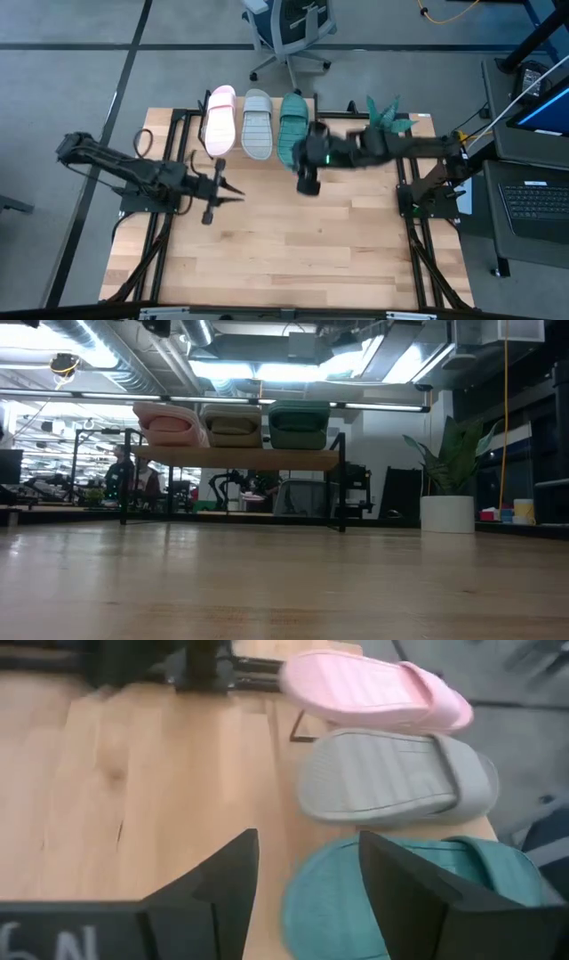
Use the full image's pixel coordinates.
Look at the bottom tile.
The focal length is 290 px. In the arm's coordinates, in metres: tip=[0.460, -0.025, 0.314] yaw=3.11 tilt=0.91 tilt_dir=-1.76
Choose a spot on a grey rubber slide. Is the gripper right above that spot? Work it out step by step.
Grey rubber slide: at (391, 785)
Where the gripper would land: (240, 935)
Offset right in the image: about 0.121 m
Offset up in the image: about 0.118 m
Image right, in the arm's axes = (cos(yaw), sin(yaw)) = (cos(3.11), sin(3.11)) = (-1.000, 0.032)
Image up, in the arm's axes = (-sin(yaw), cos(yaw)) = (-0.032, -1.000)
Move = offset right * image right + offset up * image up = 0.121 * (-1.000, 0.032) + 0.118 * (-0.032, -1.000) = (-0.125, -0.114) m
Goal = tip + move = (0.460, -0.025) + (-0.125, -0.114) = (0.335, -0.139) m
Length of the move = sqrt((-0.125)^2 + (-0.114)^2) = 0.169 m
Lined up (within 0.02 m)? 0.169 >= 0.02, so no
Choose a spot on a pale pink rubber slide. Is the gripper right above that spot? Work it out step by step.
Pale pink rubber slide: at (374, 689)
Where the gripper would land: (240, 935)
Offset right in the image: about 0.119 m
Offset up in the image: about 0.249 m
Image right, in the arm's axes = (cos(yaw), sin(yaw)) = (cos(3.11), sin(3.11)) = (-1.000, 0.032)
Image up, in the arm's axes = (-sin(yaw), cos(yaw)) = (-0.032, -1.000)
Move = offset right * image right + offset up * image up = 0.119 * (-1.000, 0.032) + 0.249 * (-0.032, -1.000) = (-0.127, -0.245) m
Goal = tip + move = (0.460, -0.025) + (-0.127, -0.245) = (0.333, -0.270) m
Length of the move = sqrt((-0.127)^2 + (-0.245)^2) = 0.276 m
Lined up (within 0.02 m)? 0.276 >= 0.02, so no
